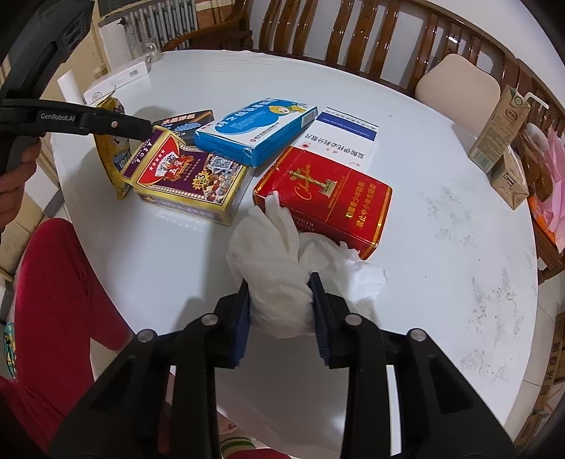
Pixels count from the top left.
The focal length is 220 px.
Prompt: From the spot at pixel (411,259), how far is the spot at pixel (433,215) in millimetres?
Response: 56

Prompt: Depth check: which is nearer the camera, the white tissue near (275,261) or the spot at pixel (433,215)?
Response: white tissue near (275,261)

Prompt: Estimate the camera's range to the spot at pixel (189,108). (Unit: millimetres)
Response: 246

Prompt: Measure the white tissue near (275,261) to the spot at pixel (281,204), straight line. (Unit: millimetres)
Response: 42

